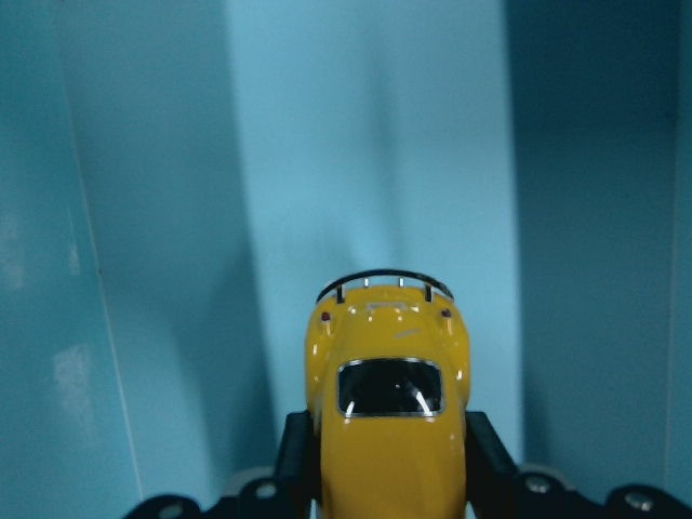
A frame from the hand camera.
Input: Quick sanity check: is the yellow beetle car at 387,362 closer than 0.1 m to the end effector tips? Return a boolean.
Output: true
